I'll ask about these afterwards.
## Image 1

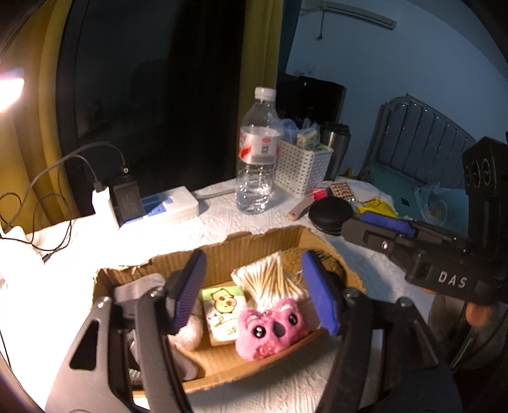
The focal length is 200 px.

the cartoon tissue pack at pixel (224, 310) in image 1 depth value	17.9cm
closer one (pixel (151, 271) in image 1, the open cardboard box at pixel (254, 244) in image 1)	Pixel (151, 271) in image 1
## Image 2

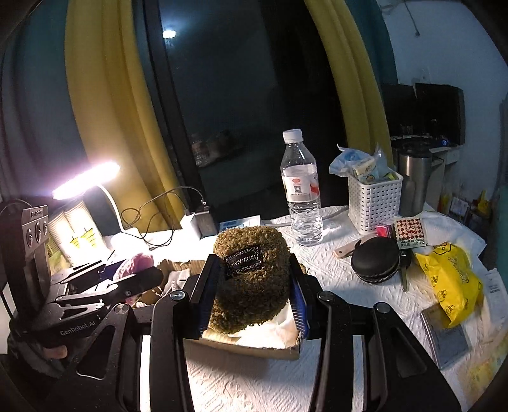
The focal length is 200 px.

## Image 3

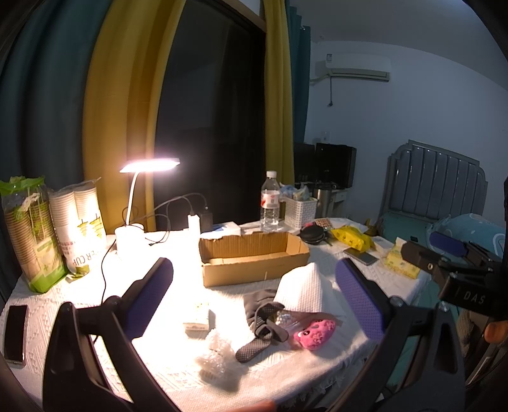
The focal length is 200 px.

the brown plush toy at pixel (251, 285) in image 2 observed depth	9.7cm
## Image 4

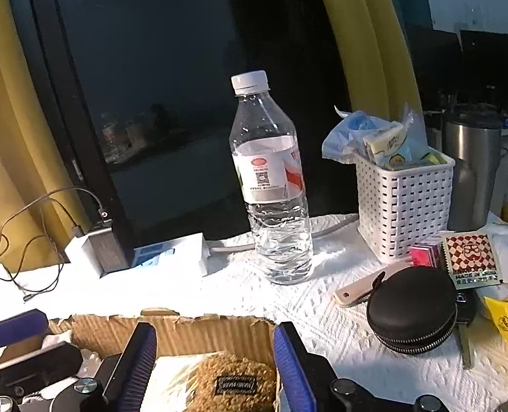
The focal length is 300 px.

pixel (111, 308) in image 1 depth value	6.1cm
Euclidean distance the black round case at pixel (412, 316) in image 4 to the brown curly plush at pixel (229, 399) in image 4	15.5cm
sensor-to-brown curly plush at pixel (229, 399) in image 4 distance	14.1cm
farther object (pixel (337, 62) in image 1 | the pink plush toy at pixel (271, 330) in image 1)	Pixel (337, 62) in image 1
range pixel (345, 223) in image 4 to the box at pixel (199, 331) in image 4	27.8cm
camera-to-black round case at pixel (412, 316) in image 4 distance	20.4cm
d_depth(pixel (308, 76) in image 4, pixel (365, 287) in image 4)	54.8cm
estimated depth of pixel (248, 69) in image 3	112.3cm
